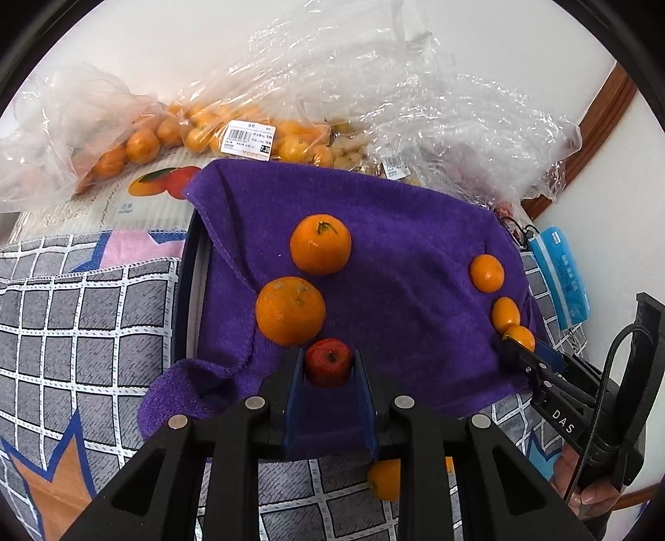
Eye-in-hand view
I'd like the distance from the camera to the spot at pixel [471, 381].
183 millimetres
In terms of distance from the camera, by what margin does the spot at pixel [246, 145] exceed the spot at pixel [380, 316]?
28 millimetres
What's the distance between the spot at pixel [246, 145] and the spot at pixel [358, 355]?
222 millimetres
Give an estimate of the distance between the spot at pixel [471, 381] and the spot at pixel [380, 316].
101 millimetres
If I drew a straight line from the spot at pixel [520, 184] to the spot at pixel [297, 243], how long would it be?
293 millimetres
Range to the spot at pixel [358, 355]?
107 millimetres
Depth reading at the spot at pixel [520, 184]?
237 millimetres
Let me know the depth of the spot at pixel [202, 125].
206 millimetres
